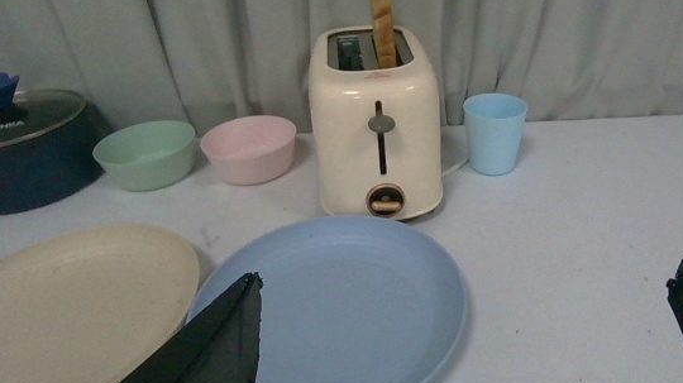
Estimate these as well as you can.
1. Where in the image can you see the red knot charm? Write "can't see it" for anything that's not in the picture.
can't see it
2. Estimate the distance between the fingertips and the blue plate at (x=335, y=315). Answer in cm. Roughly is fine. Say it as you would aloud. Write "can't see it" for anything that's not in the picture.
Thirty-six centimetres.
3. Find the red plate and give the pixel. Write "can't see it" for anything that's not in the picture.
can't see it
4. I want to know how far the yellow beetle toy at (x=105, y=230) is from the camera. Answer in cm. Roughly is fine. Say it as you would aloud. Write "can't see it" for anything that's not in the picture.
can't see it
